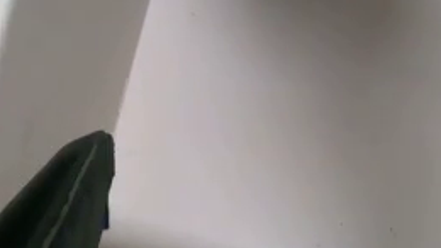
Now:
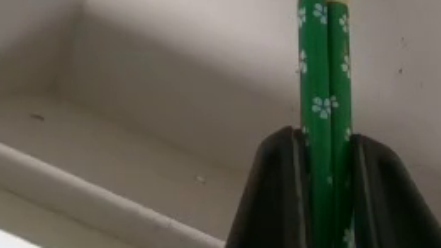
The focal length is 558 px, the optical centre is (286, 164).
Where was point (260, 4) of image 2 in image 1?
[247, 211]
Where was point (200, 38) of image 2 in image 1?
out of view
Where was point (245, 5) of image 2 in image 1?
[232, 215]
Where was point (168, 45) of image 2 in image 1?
out of view
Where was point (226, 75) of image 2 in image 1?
out of view
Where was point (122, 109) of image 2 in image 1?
out of view
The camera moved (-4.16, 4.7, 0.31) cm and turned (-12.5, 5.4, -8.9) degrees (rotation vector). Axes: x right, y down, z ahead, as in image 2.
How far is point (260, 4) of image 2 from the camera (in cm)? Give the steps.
Match in image 1: (247, 211)
Lens distortion: small
With the camera's turn undone = (247, 211) rotated by (12.5, -5.4, 8.9) degrees = (196, 78)
Shift in y = 78 - 4 = 74 px
Pixels from centre = 78 - 164 = -86 px
Depth = (focal length * move down - pixels from centre * move ahead) / shift = (558 * 4.7 - (-86) * 0.31) / 74 = (2622.6 - (-26.66)) / 74 = 2649.26 / 74 = 35.8 cm
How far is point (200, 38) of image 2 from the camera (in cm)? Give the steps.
Match in image 1: out of view, so can't triangulate
Estimated depth: about 36.0 cm
